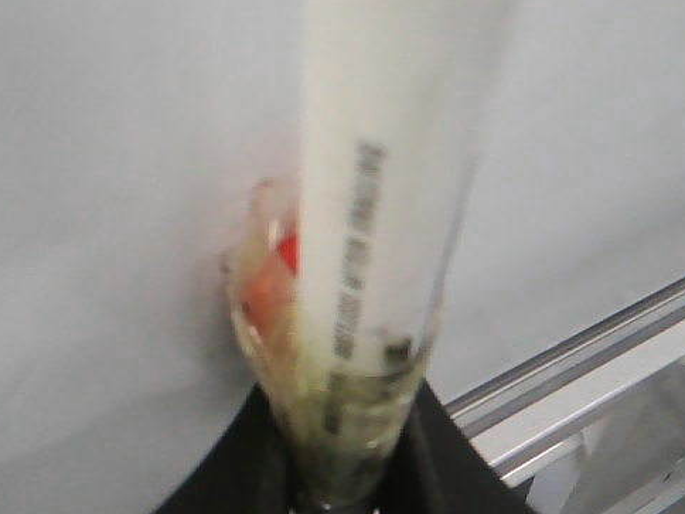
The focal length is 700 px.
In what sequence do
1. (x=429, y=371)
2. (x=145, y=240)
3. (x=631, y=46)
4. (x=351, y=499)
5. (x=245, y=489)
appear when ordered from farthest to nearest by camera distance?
1. (x=429, y=371)
2. (x=631, y=46)
3. (x=145, y=240)
4. (x=351, y=499)
5. (x=245, y=489)

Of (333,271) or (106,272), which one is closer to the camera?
(333,271)

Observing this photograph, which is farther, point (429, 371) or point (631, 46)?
point (429, 371)

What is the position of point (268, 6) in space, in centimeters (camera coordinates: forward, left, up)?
(10.4, 1.1, 3.8)

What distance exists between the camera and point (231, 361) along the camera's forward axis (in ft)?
0.536

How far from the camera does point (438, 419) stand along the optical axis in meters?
0.095

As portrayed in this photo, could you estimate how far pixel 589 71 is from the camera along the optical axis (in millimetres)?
152

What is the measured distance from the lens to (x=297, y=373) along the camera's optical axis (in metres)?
0.086

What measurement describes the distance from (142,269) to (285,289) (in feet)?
0.114

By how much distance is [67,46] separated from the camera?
0.311 feet

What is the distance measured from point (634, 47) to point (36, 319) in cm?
13.6

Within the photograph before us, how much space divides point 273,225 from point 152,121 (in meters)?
0.030

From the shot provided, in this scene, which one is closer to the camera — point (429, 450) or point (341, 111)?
point (341, 111)

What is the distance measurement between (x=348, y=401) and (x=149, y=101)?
5.6 cm

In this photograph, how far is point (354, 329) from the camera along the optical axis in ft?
0.225

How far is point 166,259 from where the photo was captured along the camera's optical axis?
132 mm

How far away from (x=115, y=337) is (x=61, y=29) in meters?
0.067

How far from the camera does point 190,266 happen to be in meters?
0.136

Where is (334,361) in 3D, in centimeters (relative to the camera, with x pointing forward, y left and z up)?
(7.5, 0.1, -1.1)

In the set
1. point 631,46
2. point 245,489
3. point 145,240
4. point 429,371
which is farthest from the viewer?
point 429,371

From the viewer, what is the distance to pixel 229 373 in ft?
0.545

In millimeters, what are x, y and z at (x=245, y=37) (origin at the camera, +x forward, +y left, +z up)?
(106, 15, 34)
